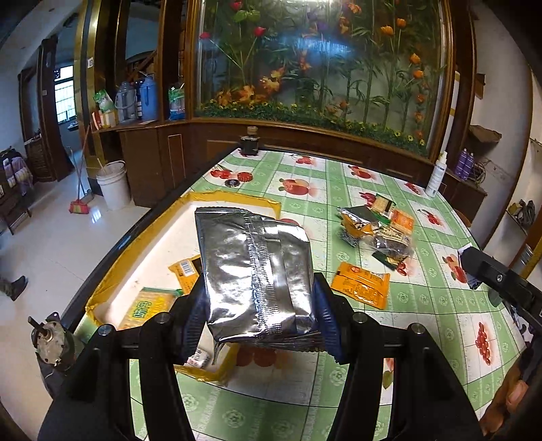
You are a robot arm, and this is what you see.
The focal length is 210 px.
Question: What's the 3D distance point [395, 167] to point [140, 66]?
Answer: 2263 mm

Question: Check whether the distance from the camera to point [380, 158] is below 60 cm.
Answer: nope

